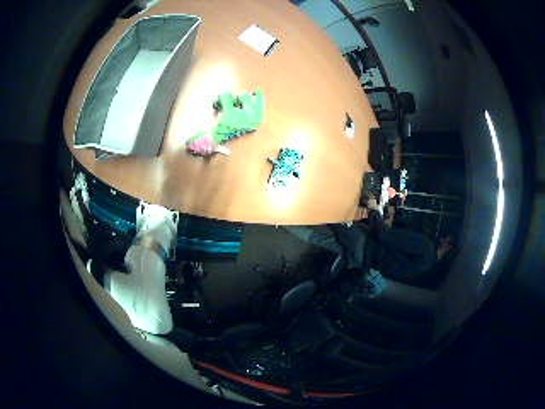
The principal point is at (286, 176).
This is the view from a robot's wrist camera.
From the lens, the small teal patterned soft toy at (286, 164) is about 43.8 centimeters away.
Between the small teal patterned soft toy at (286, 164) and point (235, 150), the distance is 17.6 centimeters.
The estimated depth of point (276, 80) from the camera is 45.1 centimeters.
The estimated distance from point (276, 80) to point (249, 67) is 12.6 centimeters.
